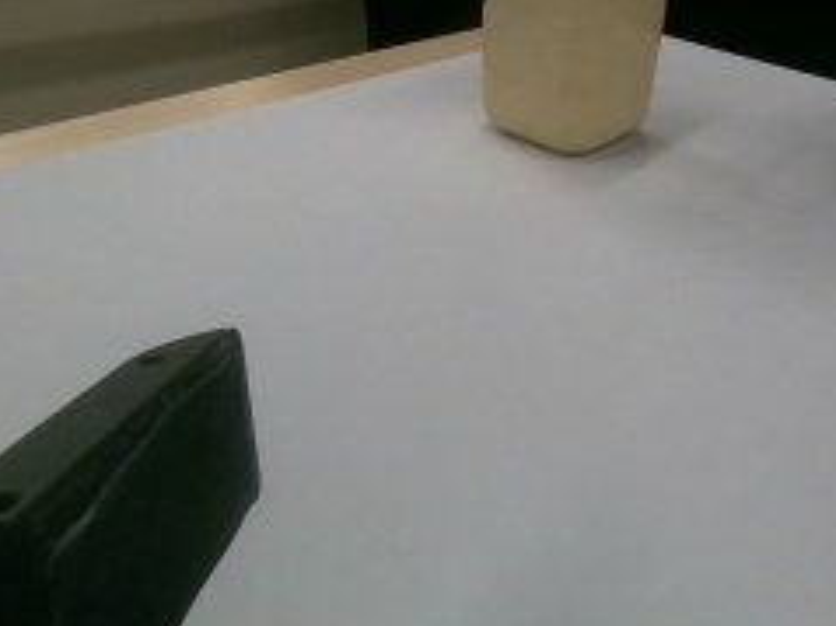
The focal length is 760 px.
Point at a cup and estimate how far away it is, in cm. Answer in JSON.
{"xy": [575, 36], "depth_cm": 38.8}
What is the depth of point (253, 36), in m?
1.632
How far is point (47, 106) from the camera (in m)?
1.356
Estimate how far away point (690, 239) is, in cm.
36.2
